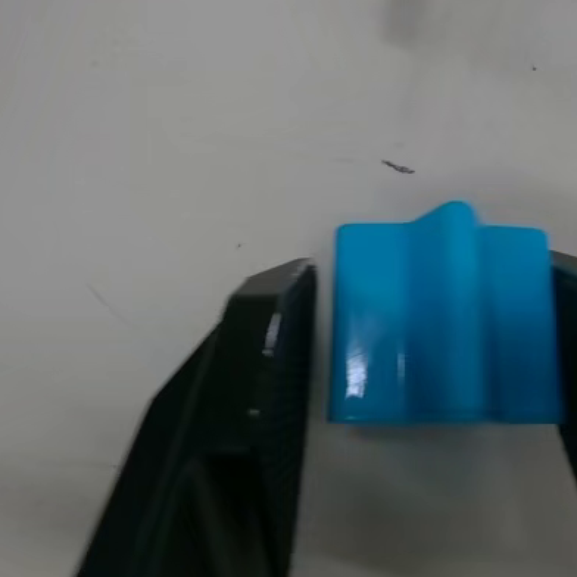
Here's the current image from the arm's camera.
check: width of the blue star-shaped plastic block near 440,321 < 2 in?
yes

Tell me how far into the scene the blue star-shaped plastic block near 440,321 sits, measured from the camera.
3.1 in

